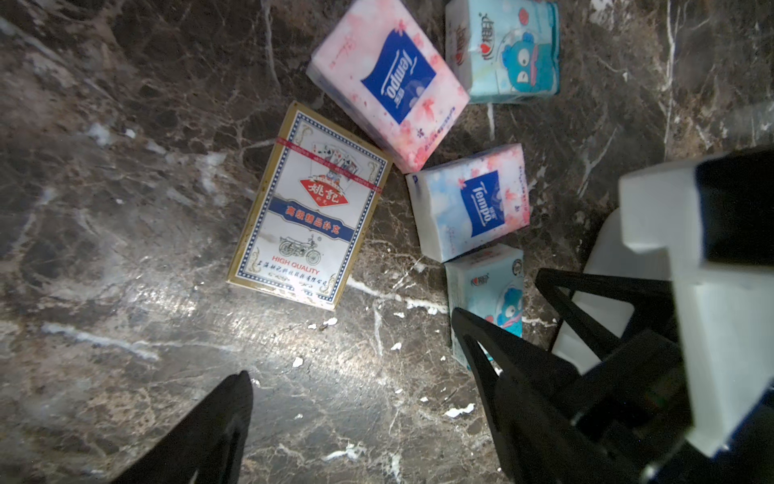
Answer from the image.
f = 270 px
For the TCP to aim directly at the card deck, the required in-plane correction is 4 cm left and 4 cm up.
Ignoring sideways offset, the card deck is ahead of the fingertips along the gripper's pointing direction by 7 cm.
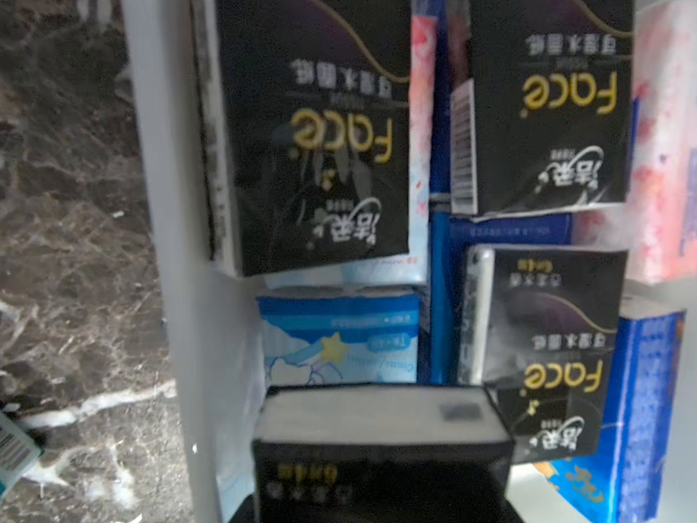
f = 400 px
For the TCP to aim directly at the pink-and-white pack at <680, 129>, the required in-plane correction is 9 cm right and 7 cm up.
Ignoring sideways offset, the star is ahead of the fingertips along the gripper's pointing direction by 4 cm.
